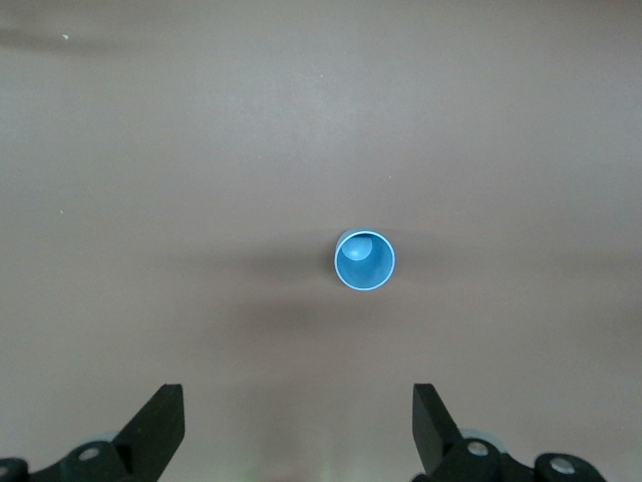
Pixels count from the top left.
farther from lens, the point at x=114, y=74 or the point at x=330, y=449: The point at x=330, y=449.
the point at x=415, y=420 depth value: 14.4 centimeters.
distance from camera to the point at x=80, y=173: 56.9 centimeters.
range to the point at x=409, y=260: 60.9 centimeters.
estimated depth of the point at x=598, y=388: 66.4 centimeters.
the point at x=223, y=225 distance to camera: 59.1 centimeters.
